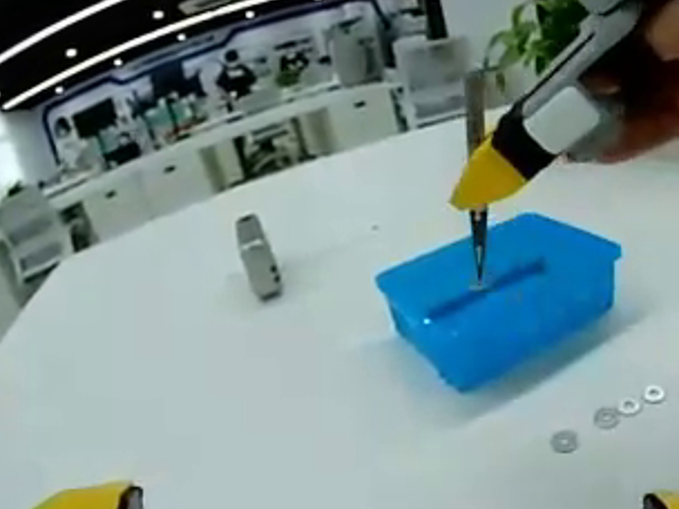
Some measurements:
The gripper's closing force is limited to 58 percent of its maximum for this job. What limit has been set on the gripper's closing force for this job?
The closing force is limited to 58 percent of its maximum.

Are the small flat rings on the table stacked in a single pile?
No, they are not.

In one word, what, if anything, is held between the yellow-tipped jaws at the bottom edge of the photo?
Nothing

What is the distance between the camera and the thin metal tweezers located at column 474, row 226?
Around 9.8in

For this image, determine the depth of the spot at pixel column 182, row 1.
Around 191.6in

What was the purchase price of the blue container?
The price of the blue container cannot be determined from the photo.

